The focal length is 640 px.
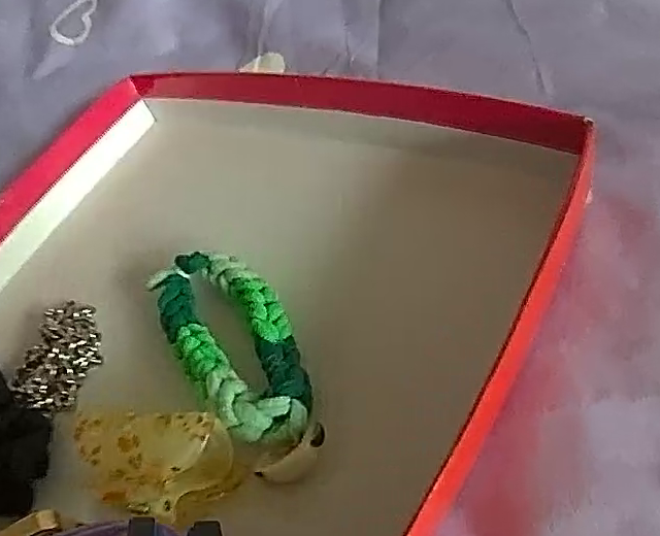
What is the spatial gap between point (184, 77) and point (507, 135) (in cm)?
14.4

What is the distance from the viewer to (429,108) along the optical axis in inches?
8.56

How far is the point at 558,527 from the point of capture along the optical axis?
132 mm

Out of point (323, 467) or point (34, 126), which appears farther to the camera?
point (34, 126)

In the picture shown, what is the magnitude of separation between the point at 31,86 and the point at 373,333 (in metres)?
0.273

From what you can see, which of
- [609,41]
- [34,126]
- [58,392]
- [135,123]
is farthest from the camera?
[34,126]

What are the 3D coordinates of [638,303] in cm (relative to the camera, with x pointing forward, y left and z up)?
(16.6, -8.9, -0.6)

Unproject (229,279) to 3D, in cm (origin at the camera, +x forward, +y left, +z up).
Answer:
(19.9, 3.2, -0.4)

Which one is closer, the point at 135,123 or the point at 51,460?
the point at 51,460

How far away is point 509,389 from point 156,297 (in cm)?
12.3

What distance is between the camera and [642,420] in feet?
0.472

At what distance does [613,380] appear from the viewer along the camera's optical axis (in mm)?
153

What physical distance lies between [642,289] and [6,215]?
0.782 ft

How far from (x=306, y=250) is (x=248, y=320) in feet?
0.114

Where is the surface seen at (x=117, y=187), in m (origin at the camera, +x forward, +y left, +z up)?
(0.267, 0.092, 0.037)

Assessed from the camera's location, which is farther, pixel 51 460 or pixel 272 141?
pixel 272 141

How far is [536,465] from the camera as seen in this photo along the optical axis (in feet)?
0.471

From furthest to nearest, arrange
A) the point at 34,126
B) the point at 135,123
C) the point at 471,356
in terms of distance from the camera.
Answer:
the point at 34,126 → the point at 135,123 → the point at 471,356

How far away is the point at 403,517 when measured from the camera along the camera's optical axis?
14.1 centimetres

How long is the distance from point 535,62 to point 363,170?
8.7 cm

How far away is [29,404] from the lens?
0.187 meters

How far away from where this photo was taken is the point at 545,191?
197 mm

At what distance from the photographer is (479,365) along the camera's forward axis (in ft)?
0.541
